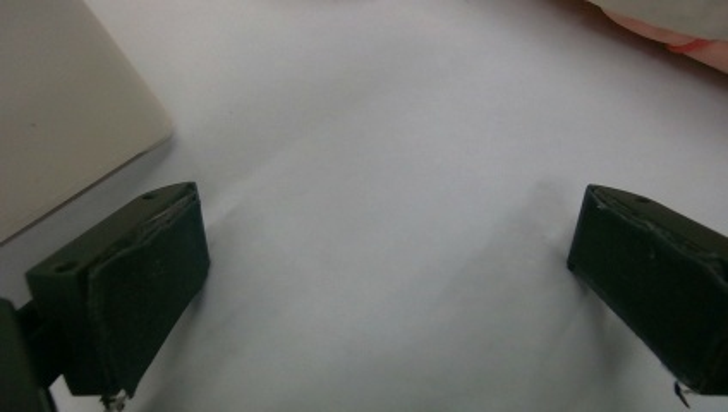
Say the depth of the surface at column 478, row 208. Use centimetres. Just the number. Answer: 10.2
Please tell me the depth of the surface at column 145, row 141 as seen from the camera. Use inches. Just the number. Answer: 4.1
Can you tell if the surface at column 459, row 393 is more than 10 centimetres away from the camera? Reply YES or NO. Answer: NO
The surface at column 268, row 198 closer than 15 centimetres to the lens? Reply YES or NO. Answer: YES
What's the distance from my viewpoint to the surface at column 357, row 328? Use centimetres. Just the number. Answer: 8.9
